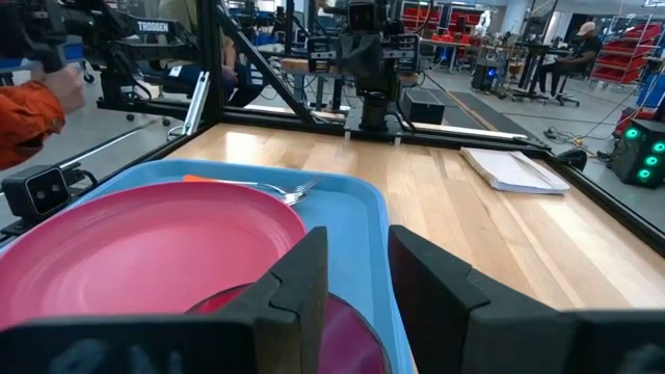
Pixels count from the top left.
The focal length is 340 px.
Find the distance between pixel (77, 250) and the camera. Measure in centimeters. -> 31.1 centimeters.
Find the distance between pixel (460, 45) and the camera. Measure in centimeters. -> 457.9 centimeters.
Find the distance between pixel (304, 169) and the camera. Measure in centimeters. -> 51.1 centimeters.
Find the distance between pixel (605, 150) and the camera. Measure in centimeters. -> 330.8 centimeters.
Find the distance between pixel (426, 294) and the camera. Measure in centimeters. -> 7.6 centimeters.
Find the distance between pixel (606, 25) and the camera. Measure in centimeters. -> 410.8 centimeters.
